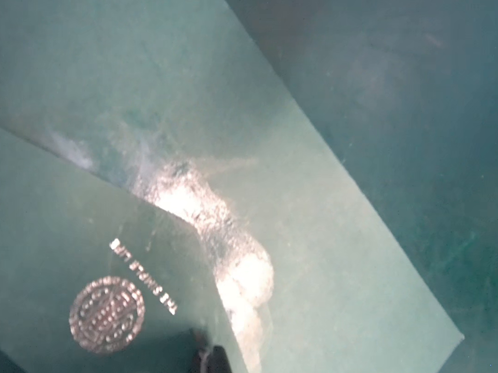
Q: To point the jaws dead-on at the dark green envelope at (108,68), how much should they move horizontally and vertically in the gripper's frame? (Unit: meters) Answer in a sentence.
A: To line the gripper up with the dark green envelope at (108,68) in its own frame, it should move 0.030 meters left and 0.073 meters up.
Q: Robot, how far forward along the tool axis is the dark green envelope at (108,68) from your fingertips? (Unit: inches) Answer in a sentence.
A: Counting only the direction the gripper points, the dark green envelope at (108,68) is ahead of the jaw tips by 1.2 inches.
